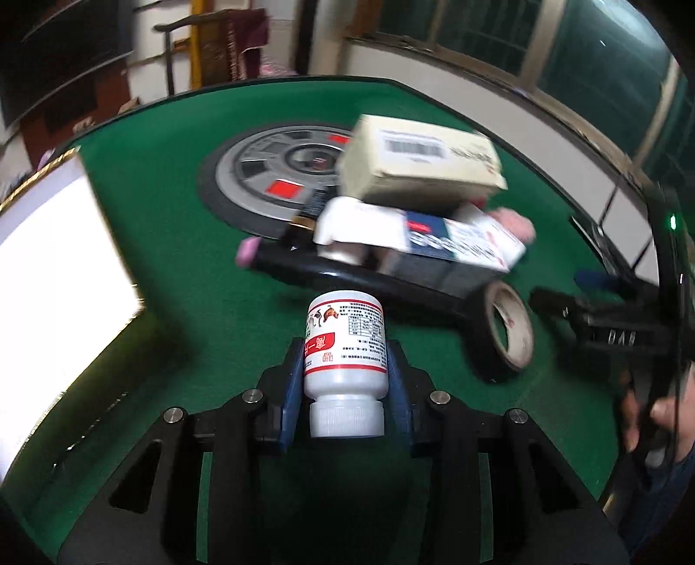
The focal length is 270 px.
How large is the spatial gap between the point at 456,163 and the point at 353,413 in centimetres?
15.2

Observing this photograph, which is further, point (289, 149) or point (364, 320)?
point (289, 149)

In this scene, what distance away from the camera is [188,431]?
6.2 centimetres

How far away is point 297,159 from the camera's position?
231 millimetres

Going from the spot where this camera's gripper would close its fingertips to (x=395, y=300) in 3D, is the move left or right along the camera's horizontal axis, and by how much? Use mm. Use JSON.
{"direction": "right", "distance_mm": 26}

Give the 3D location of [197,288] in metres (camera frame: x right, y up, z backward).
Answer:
(-0.084, -0.002, -0.139)

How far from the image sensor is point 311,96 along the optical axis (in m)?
0.383

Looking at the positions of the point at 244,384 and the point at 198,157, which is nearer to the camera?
the point at 244,384

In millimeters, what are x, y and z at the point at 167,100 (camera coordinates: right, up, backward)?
(-347, 363, -346)

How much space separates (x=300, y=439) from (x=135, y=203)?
0.740 ft

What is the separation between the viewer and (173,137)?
0.253 metres

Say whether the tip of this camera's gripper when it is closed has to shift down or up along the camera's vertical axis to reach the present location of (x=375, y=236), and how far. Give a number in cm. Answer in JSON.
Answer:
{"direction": "up", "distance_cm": 6.0}

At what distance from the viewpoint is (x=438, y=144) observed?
14.4cm

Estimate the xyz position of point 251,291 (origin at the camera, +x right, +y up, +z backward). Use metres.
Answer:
(-0.052, -0.004, -0.144)

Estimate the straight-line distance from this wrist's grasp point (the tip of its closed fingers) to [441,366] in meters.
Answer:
0.055

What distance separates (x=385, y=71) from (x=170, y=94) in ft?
4.215

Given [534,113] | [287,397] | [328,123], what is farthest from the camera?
[534,113]

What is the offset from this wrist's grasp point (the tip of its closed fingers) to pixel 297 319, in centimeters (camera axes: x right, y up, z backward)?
(-2.4, 1.7, -0.8)

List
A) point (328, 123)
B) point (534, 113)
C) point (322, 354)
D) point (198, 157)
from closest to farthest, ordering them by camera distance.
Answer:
point (322, 354), point (198, 157), point (328, 123), point (534, 113)

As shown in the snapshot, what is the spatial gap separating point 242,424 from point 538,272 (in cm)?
26.4

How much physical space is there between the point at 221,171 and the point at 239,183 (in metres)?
0.031

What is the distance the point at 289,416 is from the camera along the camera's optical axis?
7.5 cm

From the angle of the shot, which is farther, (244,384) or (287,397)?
(244,384)

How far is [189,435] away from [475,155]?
0.213 meters

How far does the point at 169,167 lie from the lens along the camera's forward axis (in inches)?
8.21

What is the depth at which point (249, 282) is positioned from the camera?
0.483 ft

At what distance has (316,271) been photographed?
0.416ft
